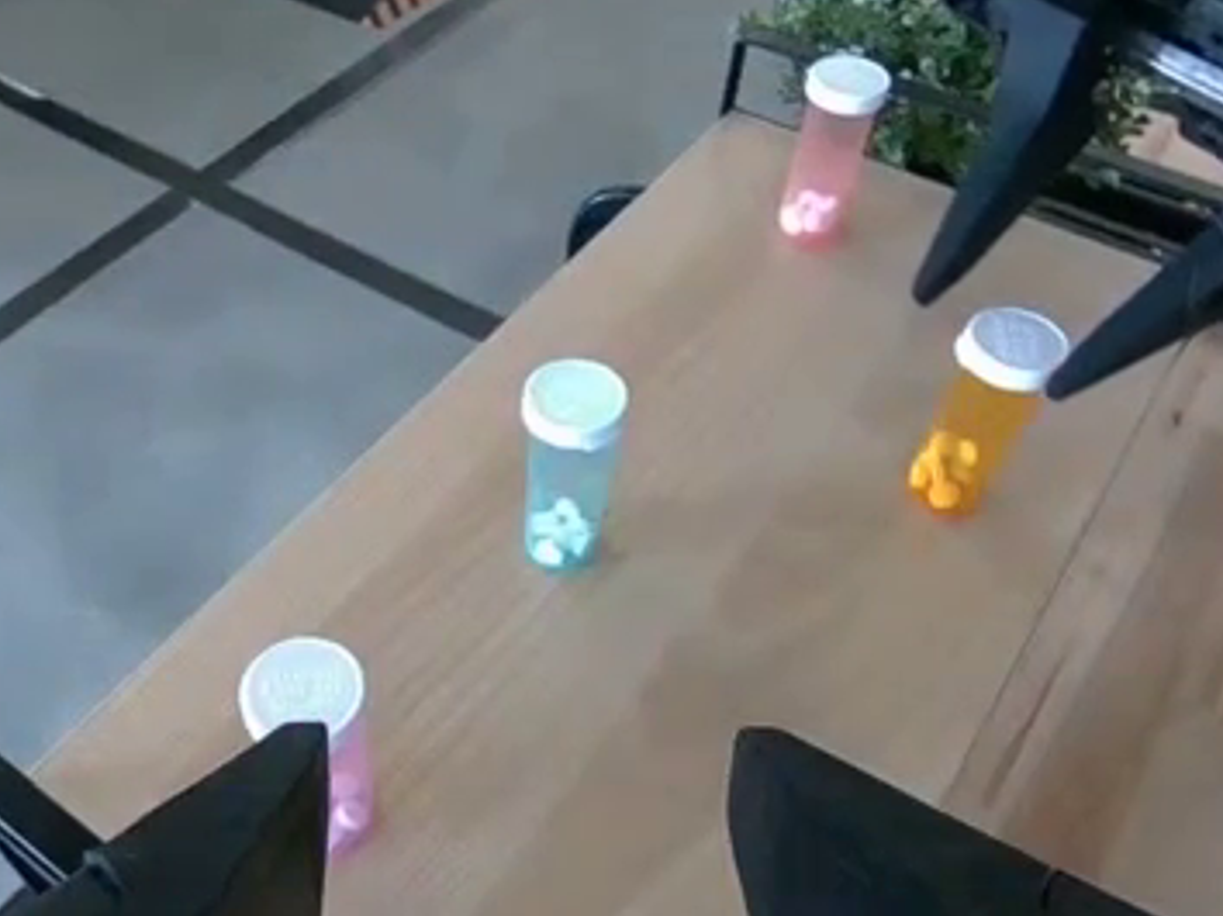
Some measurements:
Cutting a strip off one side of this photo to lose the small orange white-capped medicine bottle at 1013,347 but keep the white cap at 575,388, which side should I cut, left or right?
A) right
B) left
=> A
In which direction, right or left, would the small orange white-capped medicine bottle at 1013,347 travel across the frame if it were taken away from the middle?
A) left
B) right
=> B
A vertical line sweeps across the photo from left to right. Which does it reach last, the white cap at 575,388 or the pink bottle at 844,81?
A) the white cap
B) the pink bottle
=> B
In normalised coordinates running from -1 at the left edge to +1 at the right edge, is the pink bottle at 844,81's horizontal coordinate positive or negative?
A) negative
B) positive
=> B
